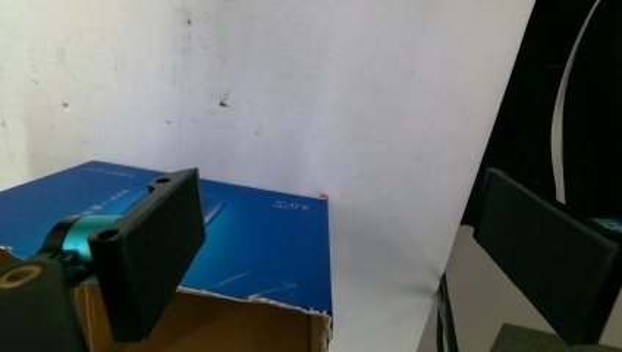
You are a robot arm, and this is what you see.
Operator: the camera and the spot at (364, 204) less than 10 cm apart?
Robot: no
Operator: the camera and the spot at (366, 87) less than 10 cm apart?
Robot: no
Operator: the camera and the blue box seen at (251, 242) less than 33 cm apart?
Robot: yes
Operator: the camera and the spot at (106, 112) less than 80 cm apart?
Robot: yes
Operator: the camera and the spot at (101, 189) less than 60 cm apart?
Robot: yes
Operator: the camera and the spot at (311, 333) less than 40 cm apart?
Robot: yes
